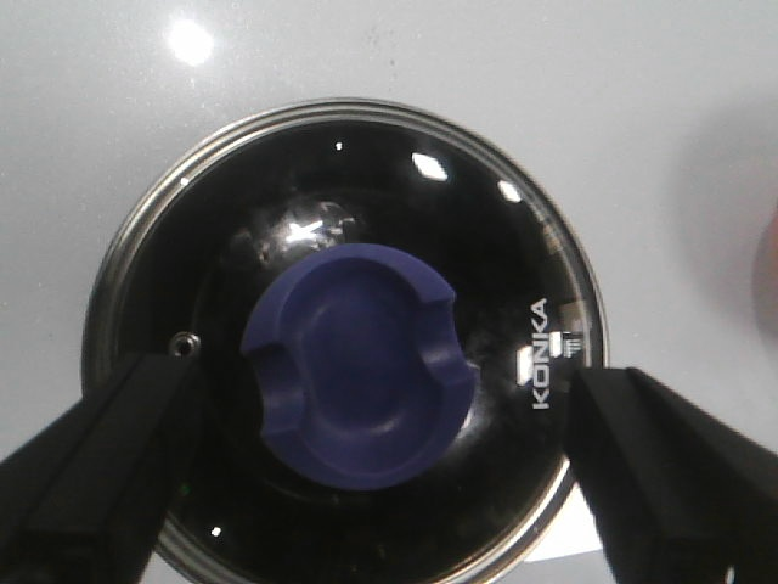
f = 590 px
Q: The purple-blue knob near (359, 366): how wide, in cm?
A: 5.1 cm.
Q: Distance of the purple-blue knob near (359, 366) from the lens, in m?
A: 0.151 m.
